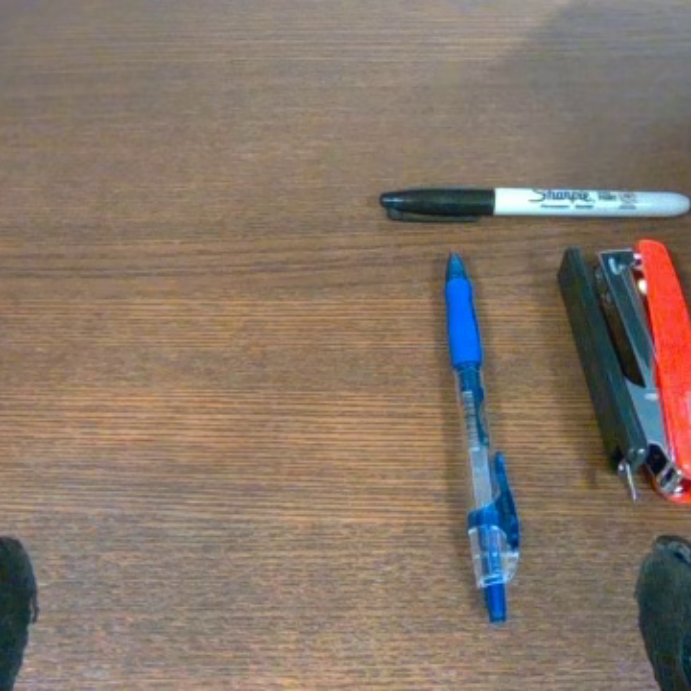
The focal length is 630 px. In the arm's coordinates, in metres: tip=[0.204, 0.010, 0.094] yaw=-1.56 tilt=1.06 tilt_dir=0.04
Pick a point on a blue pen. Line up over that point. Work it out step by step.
Blue pen: pixel (492, 509)
Going straight down, the gripper lands at: (356, 669)
Gap right in the picture ≈ 0.044 m
Gap up in the picture ≈ 0.046 m
Picture right, in the arm's axes = (cos(yaw), sin(yaw)) = (cos(-1.56), sin(-1.56)) = (0.011, -1.000)
Picture up, in the arm's axes = (-sin(yaw), cos(yaw)) = (1.000, 0.011)
Move = gap right × picture right + gap up × picture up = 0.044 × (0.011, -1.000) + 0.046 × (1.000, 0.011) = (0.046, -0.043) m
Goal = tip + move = (0.204, 0.010) + (0.046, -0.043) = (0.250, -0.033) m
Distance to move = √(0.046² + (-0.043)²) = 0.063 m
Lined up to begin with (within 0.02 m)? 0.063 ≥ 0.02, so no
